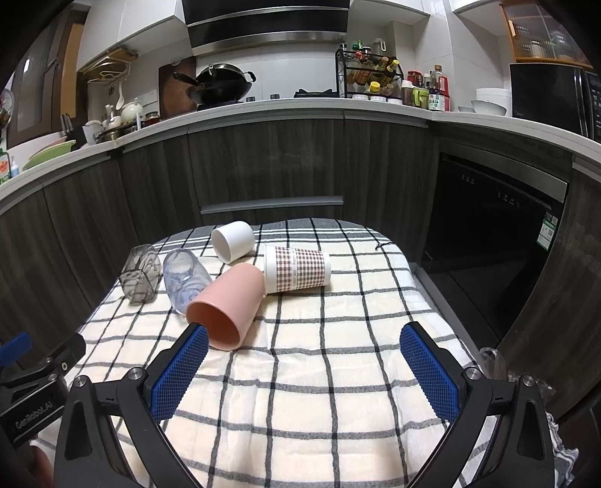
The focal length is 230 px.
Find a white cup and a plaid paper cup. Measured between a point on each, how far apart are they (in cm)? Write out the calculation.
White cup: pixel (233, 240), depth ≈ 38.4 cm
Plaid paper cup: pixel (298, 268), depth ≈ 31.1 cm
Difference across the image ≈ 12.2 cm
Depth difference = 38.4 − 31.1 = 7.3 cm
Straight-line distance = √(difference across the image² + depth difference²) = √(12.2² + 7.3²) = 14.2 cm
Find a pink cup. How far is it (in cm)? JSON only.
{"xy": [225, 304], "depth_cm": 22.5}
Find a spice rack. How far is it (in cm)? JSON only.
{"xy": [370, 76], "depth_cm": 92.9}
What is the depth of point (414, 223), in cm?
94.8
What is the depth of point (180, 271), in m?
0.287
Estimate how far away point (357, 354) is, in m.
0.240
